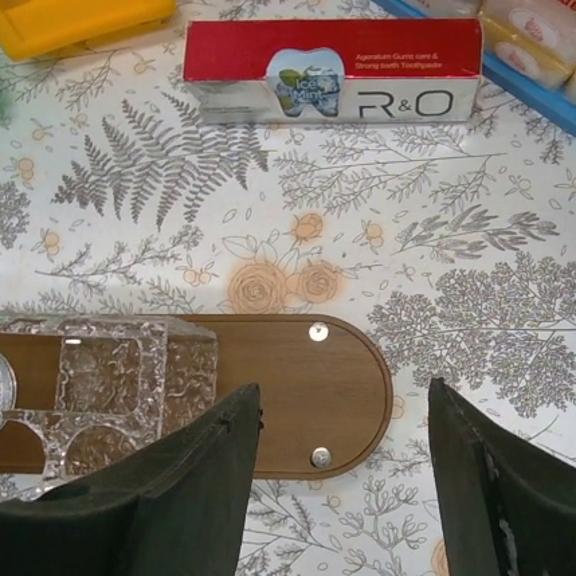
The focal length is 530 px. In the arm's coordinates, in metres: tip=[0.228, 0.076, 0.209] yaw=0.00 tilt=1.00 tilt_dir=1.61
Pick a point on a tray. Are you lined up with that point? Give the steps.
Tray: pixel (328, 388)
Spot straight below the gripper: (365, 395)
Error right in the image ~ -0.023 m
Error up in the image ~ 0.005 m
Image right, in the arm's axes = (cos(yaw), sin(yaw)) = (cos(0.00), sin(0.00)) = (1.000, 0.000)
Image up, in the arm's axes = (-sin(yaw), cos(yaw)) = (0.000, 1.000)
Move = error right * image right + error up * image up = -0.023 * (1.000, 0.000) + 0.005 * (0.000, 1.000) = (-0.023, 0.005) m
Target = tip + move = (0.228, 0.076) + (-0.023, 0.005) = (0.205, 0.081) m
Distance to move = sqrt((-0.023)**2 + 0.005**2) = 0.024 m
Lined up (within 0.02 m)? 0.024 >= 0.02, so no
